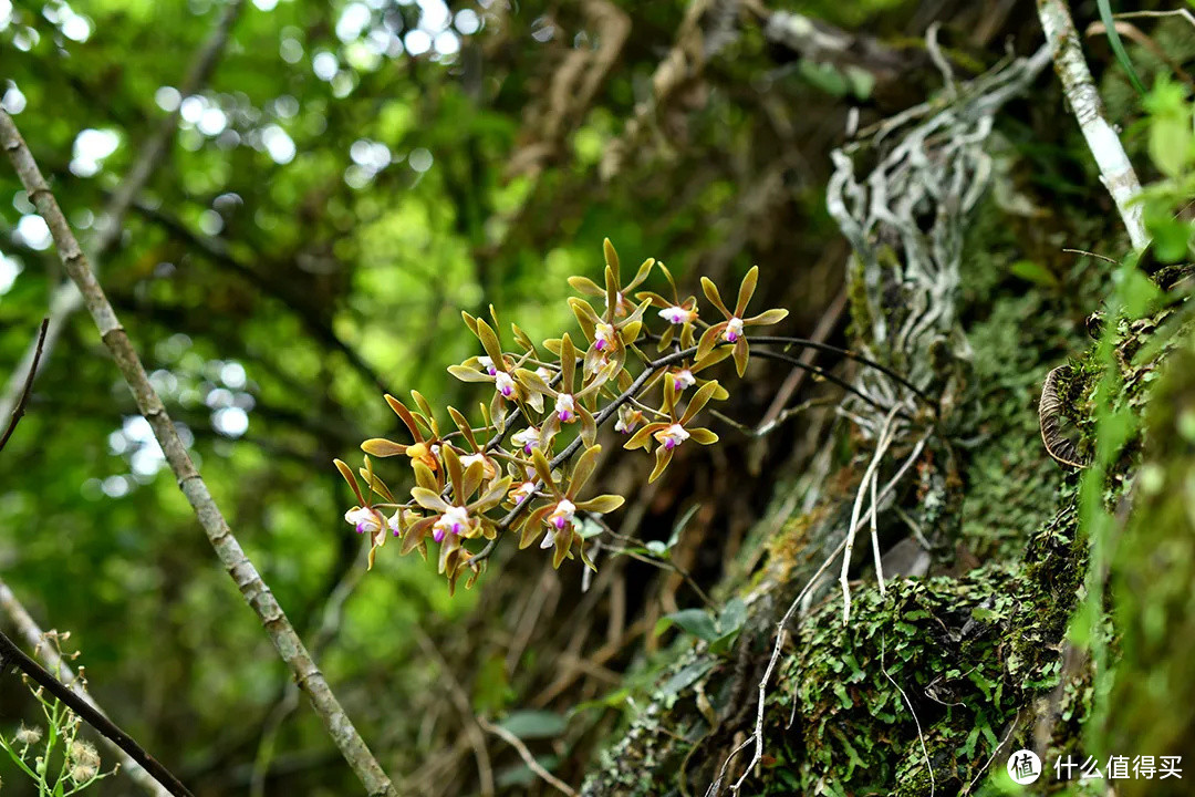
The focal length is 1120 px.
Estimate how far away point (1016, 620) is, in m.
0.297
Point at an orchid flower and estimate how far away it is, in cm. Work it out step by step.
Position in the image: (456, 510)
Edges: (439, 571), (478, 462)
Apparent size = sqrt((478 - 439)^2 + (571 - 462)^2) = 116 px
Actual size ≈ 2.9 cm
Distance from the camera = focal length * actual size / apparent size = 1120 * 2.9 / 116 = 28.0 cm
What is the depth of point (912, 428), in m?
0.382
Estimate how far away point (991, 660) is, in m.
0.298
